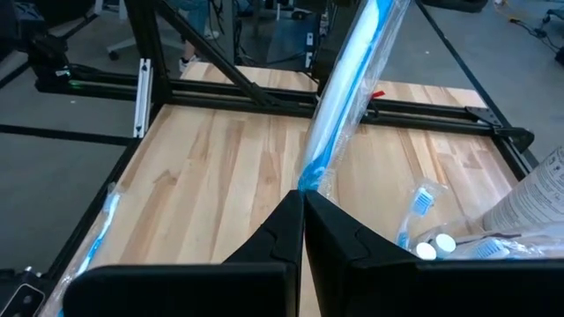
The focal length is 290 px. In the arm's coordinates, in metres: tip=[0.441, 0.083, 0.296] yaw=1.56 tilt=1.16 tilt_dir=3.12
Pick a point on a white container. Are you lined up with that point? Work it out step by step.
White container: pixel (531, 206)
Spot straight below the gripper: below the picture
Error right in the picture ~ 0.327 m
Error up in the picture ~ 0.160 m
Picture right, in the arm's axes = (cos(yaw), sin(yaw)) = (cos(1.56), sin(1.56)) = (0.011, 1.000)
Picture up, in the arm's axes = (-sin(yaw), cos(yaw)) = (-1.000, 0.011)
Move = error right * picture right + error up * picture up = 0.327 * (0.011, 1.000) + 0.160 * (-1.000, 0.011) = (-0.156, 0.329) m
Target = tip + move = (0.441, 0.083) + (-0.156, 0.329) = (0.285, 0.412) m
Length of the move = sqrt((-0.156)**2 + 0.329**2) = 0.364 m
Lined up (within 0.02 m)? 0.364 >= 0.02, so no
